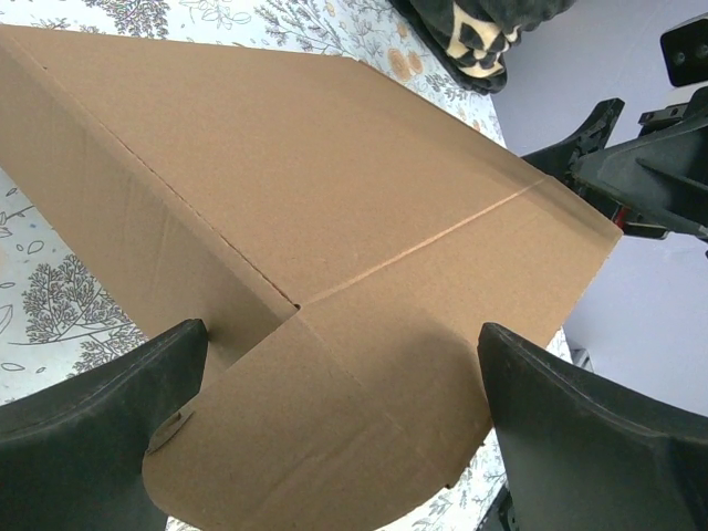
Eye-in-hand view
Q: Work out how far the point at (86, 290) is from the camera's viewpoint.
A: 241 millimetres
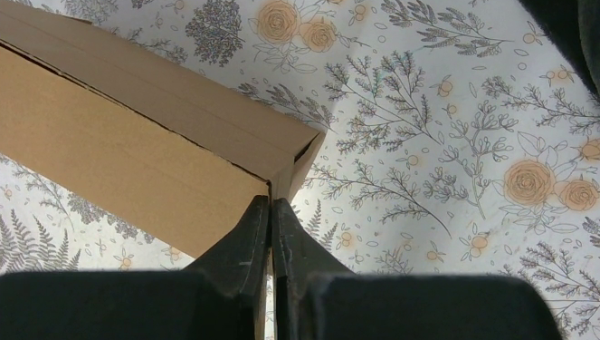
Q: Work out how far the point at (0, 244) is from the camera's viewpoint.
A: 439 millimetres
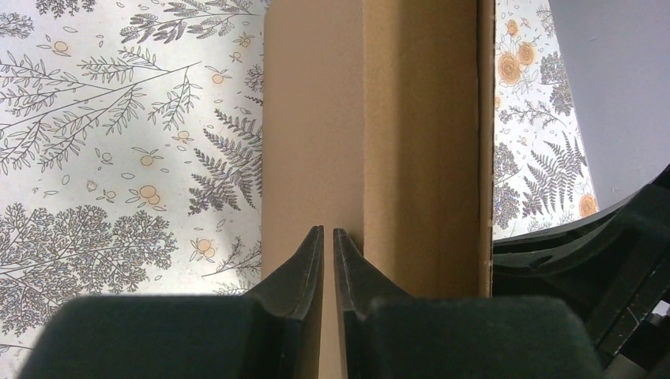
Q: Work out how far the point at (231, 119) is from the camera's viewpoint.
A: 289 millimetres
